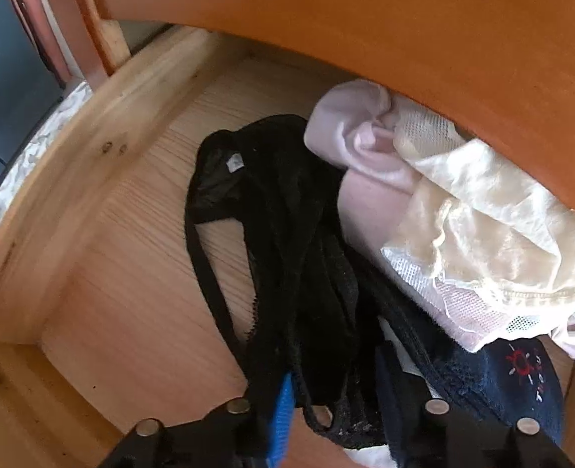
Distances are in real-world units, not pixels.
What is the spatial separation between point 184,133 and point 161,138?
0.017 m

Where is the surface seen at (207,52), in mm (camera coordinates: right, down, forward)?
(-61, -129, 186)

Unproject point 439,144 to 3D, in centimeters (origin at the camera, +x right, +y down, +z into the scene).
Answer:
(4.3, -2.8, 7.9)

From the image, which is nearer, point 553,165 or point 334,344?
point 553,165

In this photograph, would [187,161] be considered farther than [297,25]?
Yes

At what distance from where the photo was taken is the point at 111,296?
157mm

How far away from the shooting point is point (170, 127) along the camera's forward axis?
19.2 centimetres

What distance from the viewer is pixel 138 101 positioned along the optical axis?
0.160m

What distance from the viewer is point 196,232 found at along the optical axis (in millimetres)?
165

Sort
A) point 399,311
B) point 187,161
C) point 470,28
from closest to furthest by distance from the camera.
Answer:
point 470,28, point 399,311, point 187,161

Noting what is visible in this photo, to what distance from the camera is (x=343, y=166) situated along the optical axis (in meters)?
0.106

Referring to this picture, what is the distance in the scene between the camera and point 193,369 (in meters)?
0.144

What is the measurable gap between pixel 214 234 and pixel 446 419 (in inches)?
5.56

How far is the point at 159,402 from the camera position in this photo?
0.451 feet

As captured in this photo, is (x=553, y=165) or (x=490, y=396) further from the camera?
(x=490, y=396)

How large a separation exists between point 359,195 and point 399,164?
0.017 m

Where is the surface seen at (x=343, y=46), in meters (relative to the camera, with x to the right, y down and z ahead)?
(0.014, -0.054, 0.075)

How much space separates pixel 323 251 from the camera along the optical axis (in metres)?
0.108

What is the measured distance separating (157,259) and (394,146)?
0.136 metres

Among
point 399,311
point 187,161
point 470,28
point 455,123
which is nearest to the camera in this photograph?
point 470,28

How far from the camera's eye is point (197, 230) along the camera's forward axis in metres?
0.167

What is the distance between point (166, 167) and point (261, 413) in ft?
0.516

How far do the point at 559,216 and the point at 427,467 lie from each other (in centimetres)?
8.2
